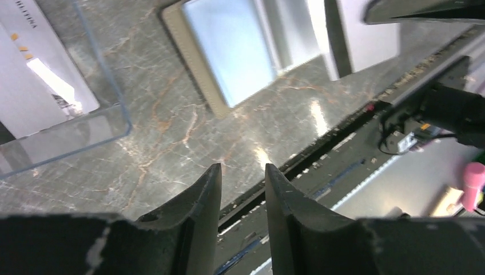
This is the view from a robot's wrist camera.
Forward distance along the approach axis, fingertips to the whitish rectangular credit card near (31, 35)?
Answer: approximately 7.4 centimeters
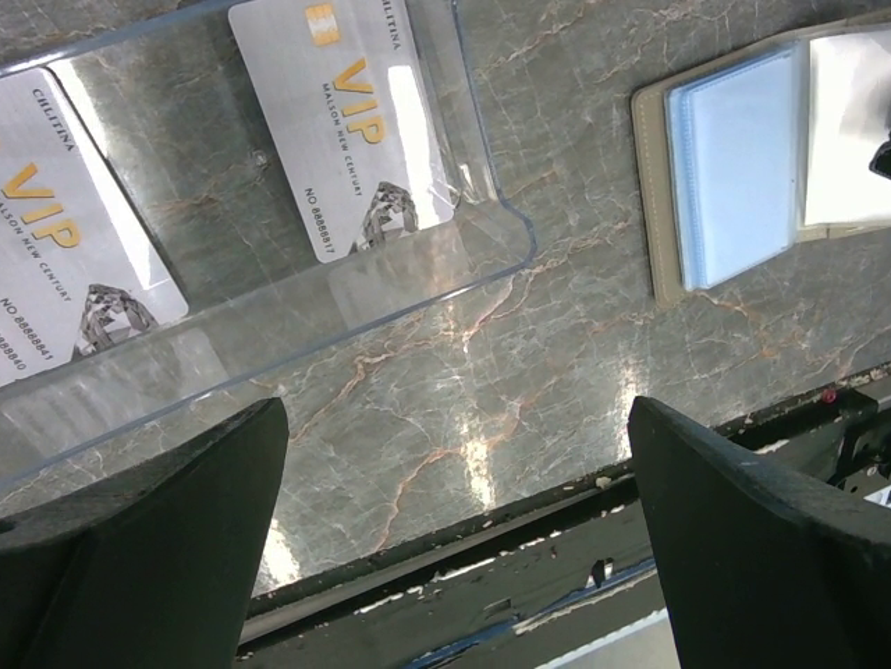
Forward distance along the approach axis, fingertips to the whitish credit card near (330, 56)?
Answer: approximately 11.1 centimeters
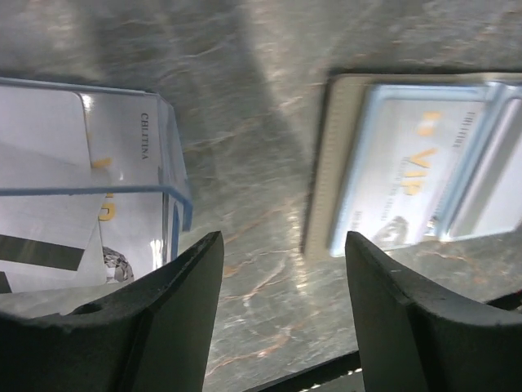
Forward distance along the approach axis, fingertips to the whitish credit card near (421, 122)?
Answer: approximately 4.2 centimeters
